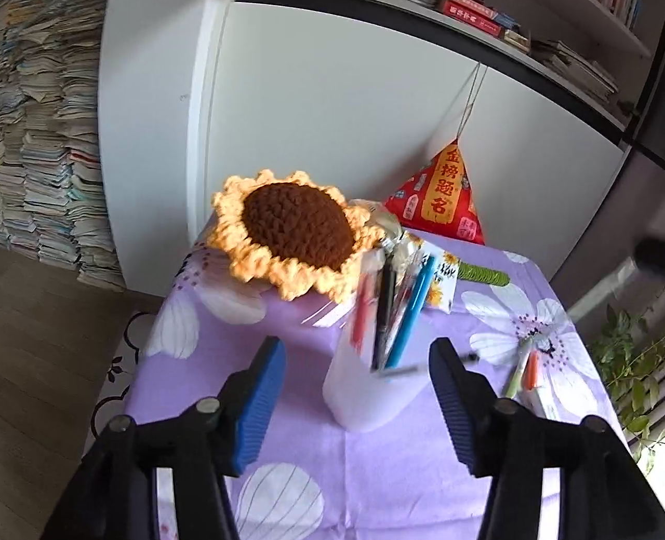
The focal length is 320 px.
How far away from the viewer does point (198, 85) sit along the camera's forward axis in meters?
0.495

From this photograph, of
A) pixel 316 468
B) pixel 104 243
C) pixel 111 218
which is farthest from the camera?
pixel 104 243

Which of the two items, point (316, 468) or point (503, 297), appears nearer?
point (316, 468)

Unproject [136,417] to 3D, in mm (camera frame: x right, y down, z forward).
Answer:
(-164, 120, 206)

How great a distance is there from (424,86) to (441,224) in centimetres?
28.1

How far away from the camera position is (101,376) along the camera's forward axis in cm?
66.9

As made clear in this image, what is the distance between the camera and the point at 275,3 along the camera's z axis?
17.17 inches

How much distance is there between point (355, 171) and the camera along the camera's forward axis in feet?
2.172

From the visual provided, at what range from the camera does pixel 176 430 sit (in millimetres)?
68

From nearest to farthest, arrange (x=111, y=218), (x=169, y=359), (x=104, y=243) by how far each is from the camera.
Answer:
(x=169, y=359)
(x=111, y=218)
(x=104, y=243)

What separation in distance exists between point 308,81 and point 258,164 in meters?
0.208

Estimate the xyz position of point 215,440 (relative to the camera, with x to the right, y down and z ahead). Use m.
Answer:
(-0.030, 0.042, 0.067)

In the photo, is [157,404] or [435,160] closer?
[157,404]

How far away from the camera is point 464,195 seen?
0.551 metres

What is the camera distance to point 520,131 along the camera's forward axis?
1.899 feet

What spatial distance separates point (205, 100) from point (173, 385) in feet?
1.794

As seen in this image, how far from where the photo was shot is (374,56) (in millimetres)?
497

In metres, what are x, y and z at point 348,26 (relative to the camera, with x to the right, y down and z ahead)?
(0.019, -0.444, 0.458)

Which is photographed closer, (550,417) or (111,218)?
(550,417)

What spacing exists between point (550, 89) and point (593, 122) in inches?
7.09

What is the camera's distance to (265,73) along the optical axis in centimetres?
51.9

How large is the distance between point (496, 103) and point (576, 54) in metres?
0.367

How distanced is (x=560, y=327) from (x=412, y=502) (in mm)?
383
